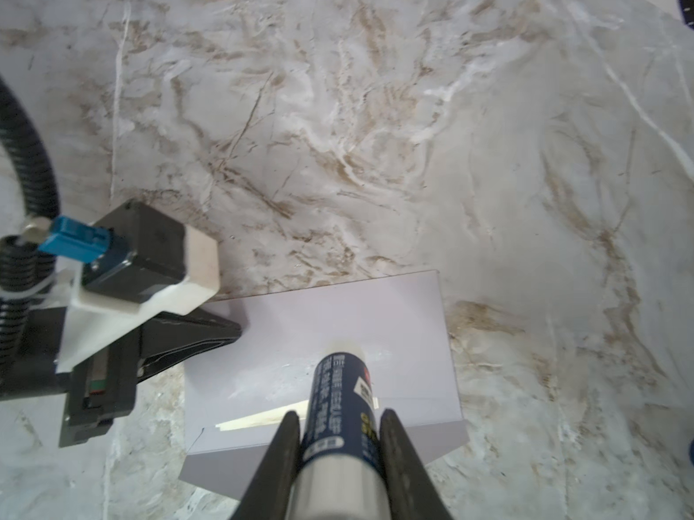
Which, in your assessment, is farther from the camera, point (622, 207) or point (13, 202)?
point (13, 202)

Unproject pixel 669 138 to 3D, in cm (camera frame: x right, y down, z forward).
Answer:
(27.8, -9.9, 26.4)

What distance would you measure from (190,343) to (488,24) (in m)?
0.368

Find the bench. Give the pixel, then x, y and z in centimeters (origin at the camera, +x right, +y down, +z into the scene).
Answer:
[428, 130], at (7.3, -11.0, 27.3)

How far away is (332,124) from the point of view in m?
0.276

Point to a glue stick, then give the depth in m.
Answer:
(338,388), 0.102 m

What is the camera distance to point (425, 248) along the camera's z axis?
256 millimetres

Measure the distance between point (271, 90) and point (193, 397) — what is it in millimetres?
268

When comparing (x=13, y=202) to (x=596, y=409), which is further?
(x=13, y=202)

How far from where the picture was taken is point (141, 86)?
290mm

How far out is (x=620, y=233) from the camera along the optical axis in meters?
0.253

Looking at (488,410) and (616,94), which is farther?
(616,94)

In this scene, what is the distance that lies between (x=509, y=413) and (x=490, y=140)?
0.701 feet

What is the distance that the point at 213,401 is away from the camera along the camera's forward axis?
0.243m

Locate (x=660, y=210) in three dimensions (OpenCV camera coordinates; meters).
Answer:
(0.261, -0.039, 0.255)

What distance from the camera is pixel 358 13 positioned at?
294 mm

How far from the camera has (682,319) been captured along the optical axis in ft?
0.793

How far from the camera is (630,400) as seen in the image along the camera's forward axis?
234mm

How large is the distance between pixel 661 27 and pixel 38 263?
488mm
